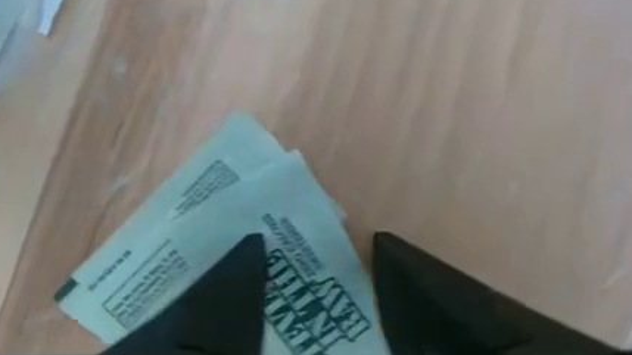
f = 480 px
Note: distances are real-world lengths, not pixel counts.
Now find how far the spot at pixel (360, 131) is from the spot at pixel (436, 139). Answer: 17 mm
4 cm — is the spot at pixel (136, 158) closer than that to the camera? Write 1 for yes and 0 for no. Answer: 0
